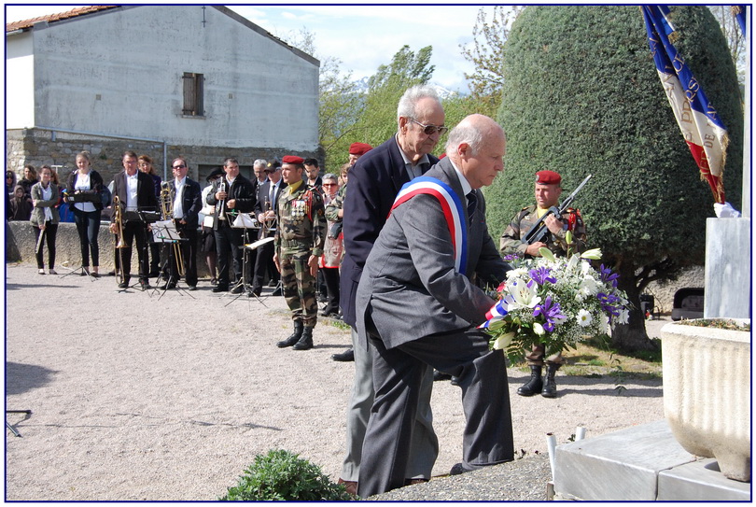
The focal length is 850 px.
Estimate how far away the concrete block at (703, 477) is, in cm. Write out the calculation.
Opposite edges: (657, 483), (749, 483)
True size: about 36.5 cm
Apparent size = 749 - 657 = 92 px
Depth = focal length * true size / apparent size = 850 * 36.5 / 92 = 337.2 cm
